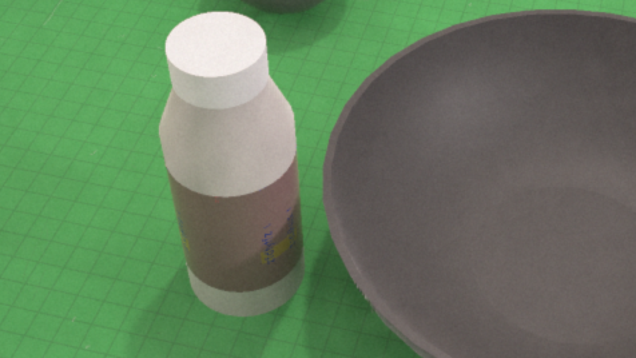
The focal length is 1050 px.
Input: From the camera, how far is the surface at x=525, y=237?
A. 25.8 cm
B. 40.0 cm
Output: B.
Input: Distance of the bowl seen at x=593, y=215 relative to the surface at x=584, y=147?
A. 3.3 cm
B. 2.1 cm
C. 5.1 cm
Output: A.
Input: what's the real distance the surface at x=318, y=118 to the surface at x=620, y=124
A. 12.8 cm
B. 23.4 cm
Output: A.
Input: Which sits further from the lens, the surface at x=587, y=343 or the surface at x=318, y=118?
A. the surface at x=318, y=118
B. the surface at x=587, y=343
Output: A.
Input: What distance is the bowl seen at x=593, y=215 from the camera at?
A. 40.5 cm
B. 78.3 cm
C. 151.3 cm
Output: A.
